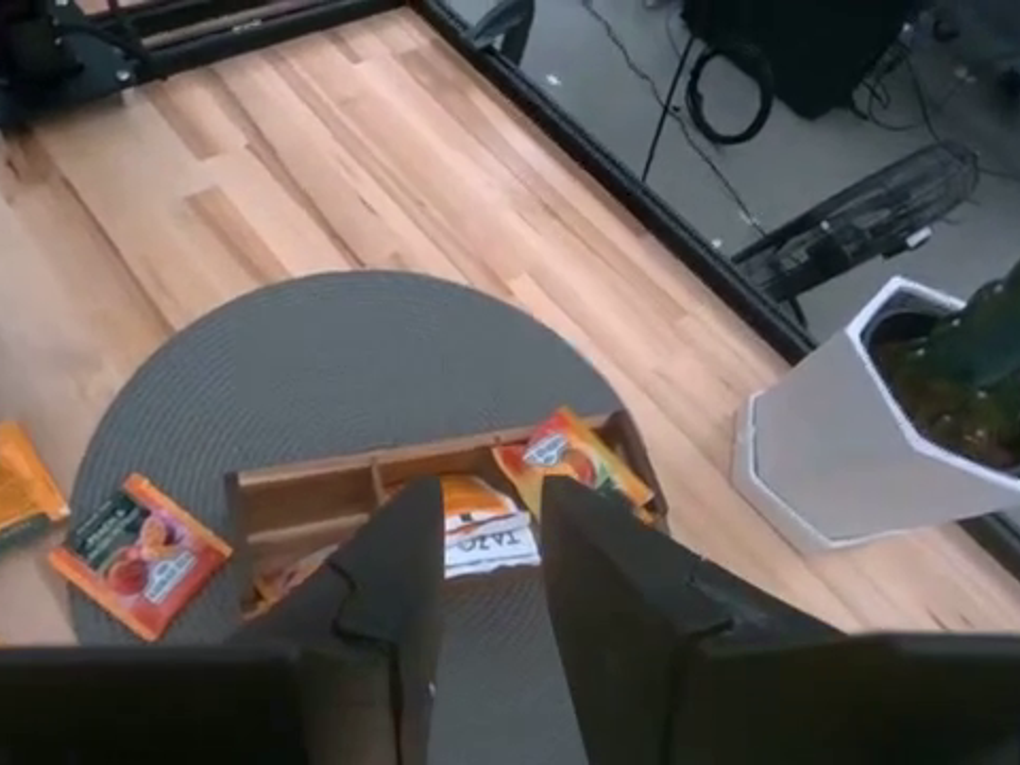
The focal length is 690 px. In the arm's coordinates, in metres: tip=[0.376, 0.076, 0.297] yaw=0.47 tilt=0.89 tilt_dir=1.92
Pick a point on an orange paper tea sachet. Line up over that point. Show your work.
Orange paper tea sachet: pixel (139, 553)
Spot straight below the gripper: (367, 702)
Offset right in the picture ≈ -0.133 m
Offset up in the picture ≈ 0.073 m
Picture right, in the arm's axes = (cos(yaw), sin(yaw)) = (cos(0.47), sin(0.47)) = (0.892, 0.453)
Picture up, in the arm's axes = (-sin(yaw), cos(yaw)) = (-0.453, 0.892)
Move = offset right × picture right + offset up × picture up = -0.133 × (0.892, 0.453) + 0.073 × (-0.453, 0.892) = (-0.152, 0.005) m
New position = tip + move = (0.376, 0.076) + (-0.152, 0.005) = (0.224, 0.081) m
Length of the move = √((-0.152)² + 0.005²) = 0.152 m
Lined up before moving (within 0.02 m)? 0.152 ≥ 0.02, so no
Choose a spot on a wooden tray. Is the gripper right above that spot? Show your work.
Wooden tray: pixel (300, 502)
Spot straight below the gripper: (367, 702)
Offset right in the picture ≈ -0.046 m
Offset up in the picture ≈ 0.102 m
Picture right, in the arm's axes = (cos(yaw), sin(yaw)) = (cos(0.47), sin(0.47)) = (0.892, 0.453)
Picture up, in the arm's axes = (-sin(yaw), cos(yaw)) = (-0.453, 0.892)
Move = offset right × picture right + offset up × picture up = -0.046 × (0.892, 0.453) + 0.102 × (-0.453, 0.892) = (-0.087, 0.070) m
New position = tip + move = (0.376, 0.076) + (-0.087, 0.070) = (0.289, 0.146) m
Length of the move = √((-0.087)² + 0.070²) = 0.112 m
Lined up (within 0.02 m)? 0.112 ≥ 0.02, so no
